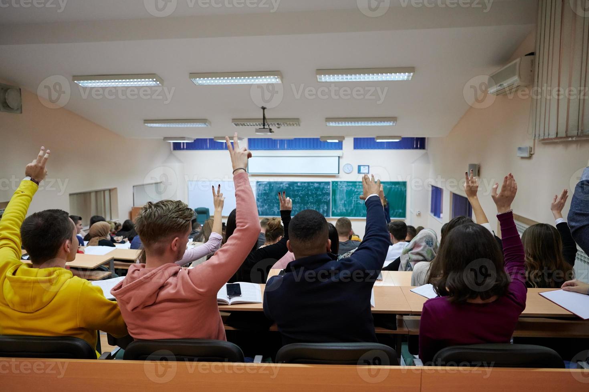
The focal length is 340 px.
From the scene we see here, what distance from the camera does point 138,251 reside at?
14.3 feet

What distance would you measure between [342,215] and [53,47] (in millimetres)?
7508

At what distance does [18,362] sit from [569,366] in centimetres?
248

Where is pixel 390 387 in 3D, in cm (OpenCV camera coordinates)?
(34, 68, 121)

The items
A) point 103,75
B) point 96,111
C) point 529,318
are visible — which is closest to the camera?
point 529,318

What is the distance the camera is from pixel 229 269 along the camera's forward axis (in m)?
1.17

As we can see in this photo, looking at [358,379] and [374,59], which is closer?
[358,379]

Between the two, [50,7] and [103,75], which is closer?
[50,7]

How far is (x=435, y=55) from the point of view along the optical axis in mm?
4035

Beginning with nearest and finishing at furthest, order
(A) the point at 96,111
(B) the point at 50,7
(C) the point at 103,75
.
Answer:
(B) the point at 50,7
(C) the point at 103,75
(A) the point at 96,111

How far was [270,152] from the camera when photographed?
9.89 m

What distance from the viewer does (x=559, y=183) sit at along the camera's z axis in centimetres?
299

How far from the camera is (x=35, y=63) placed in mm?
4473

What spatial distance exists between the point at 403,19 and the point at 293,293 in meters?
3.31

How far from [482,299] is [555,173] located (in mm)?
2551

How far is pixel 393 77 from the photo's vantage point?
4.41 meters

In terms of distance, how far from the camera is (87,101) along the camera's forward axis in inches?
232

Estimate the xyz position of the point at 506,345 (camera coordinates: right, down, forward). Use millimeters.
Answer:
(742, 526, 1181)

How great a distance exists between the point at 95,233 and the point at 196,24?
3207mm

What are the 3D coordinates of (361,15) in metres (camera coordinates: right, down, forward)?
(0.71, -1.91, 3.56)

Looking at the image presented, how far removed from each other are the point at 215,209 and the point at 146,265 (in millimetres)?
765

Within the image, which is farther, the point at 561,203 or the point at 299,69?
the point at 299,69

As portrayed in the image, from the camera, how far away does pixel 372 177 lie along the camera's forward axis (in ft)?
5.37
